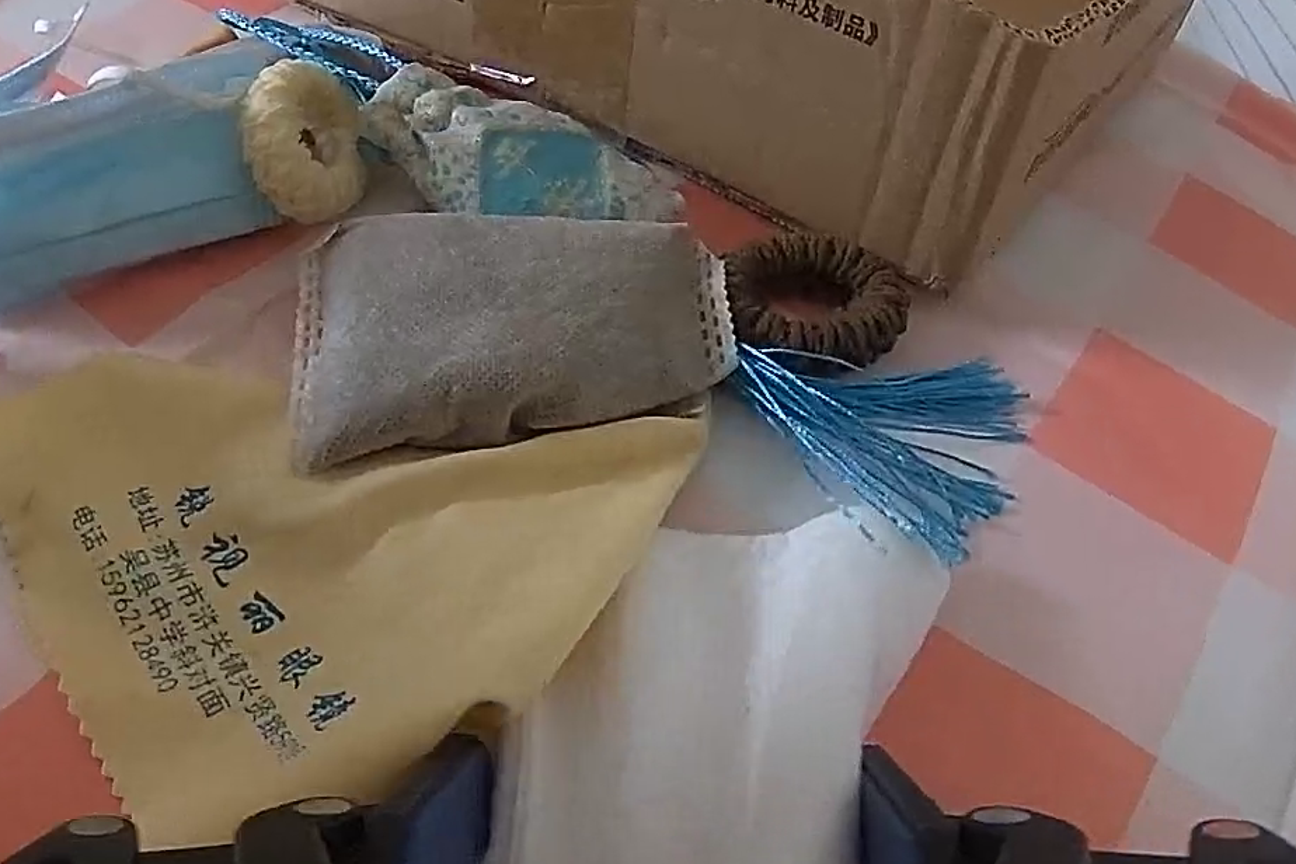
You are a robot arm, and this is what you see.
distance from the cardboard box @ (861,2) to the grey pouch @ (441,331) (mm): 111
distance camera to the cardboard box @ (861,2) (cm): 20
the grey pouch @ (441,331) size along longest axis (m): 0.09
